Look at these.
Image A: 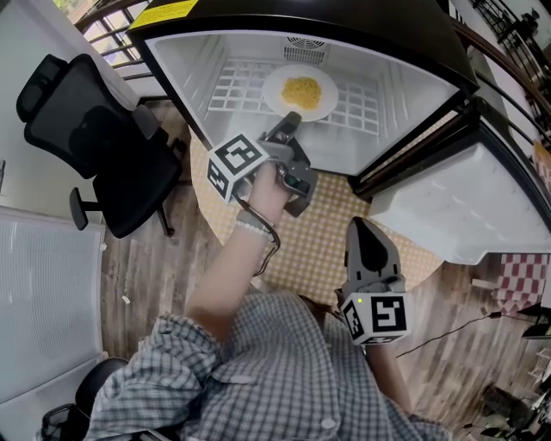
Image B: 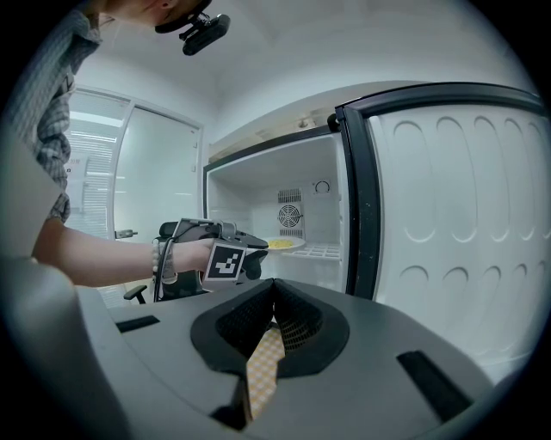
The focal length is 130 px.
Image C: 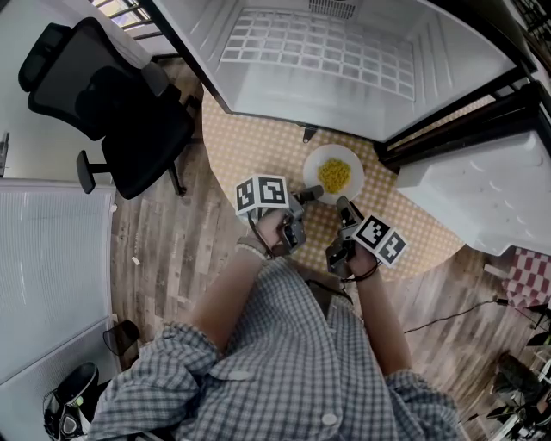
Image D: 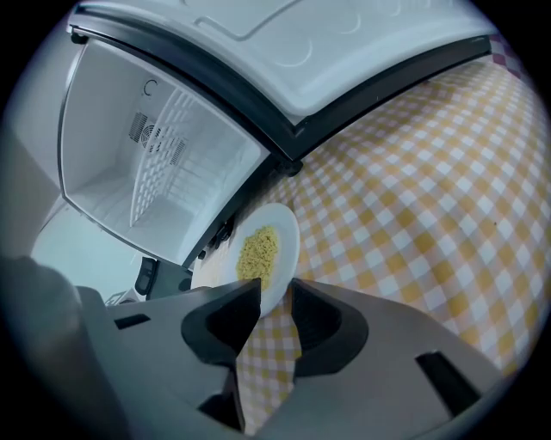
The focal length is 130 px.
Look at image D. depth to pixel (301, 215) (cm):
14.1
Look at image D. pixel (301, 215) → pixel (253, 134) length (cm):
11.2
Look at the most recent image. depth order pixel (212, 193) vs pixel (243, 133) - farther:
pixel (212, 193)
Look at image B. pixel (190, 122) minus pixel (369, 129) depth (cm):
115.9
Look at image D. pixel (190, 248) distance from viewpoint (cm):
28.1
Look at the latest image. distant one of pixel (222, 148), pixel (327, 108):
pixel (222, 148)
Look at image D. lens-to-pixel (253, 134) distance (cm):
13.8
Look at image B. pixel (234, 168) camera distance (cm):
34.6
